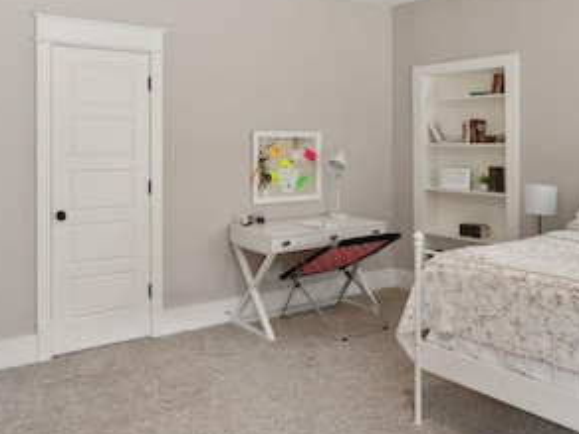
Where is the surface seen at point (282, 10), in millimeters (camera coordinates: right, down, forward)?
(-77, -1703, 4392)

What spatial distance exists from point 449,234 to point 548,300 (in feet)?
9.16

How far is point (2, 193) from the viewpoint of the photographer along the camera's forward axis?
3087 millimetres

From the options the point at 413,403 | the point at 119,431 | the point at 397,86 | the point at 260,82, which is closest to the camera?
the point at 119,431

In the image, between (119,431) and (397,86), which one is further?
(397,86)

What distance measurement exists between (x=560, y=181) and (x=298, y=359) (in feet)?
7.76

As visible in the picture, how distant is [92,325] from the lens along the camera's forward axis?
11.6ft

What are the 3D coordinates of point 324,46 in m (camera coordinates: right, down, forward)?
(0.27, -1.49, 4.73)

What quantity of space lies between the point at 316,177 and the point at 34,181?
2388 mm

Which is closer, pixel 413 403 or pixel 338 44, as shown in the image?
pixel 413 403

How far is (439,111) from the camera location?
5226mm

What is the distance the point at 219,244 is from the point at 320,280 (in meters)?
1.05

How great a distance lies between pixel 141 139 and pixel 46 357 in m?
1.55

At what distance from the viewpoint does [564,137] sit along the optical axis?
4.28 metres

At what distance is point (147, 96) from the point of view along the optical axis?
3.64m

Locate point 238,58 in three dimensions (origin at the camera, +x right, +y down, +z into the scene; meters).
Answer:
(-0.41, -1.24, 4.14)

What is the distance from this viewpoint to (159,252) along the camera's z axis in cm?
380

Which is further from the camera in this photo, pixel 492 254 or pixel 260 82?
pixel 260 82

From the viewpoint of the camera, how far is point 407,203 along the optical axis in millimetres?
5277

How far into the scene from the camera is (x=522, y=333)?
96.5 inches

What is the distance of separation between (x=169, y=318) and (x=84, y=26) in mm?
2103

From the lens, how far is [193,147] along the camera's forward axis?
12.9ft

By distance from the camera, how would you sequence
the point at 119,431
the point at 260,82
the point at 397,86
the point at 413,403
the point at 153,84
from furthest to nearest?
the point at 397,86 > the point at 260,82 > the point at 153,84 > the point at 413,403 > the point at 119,431
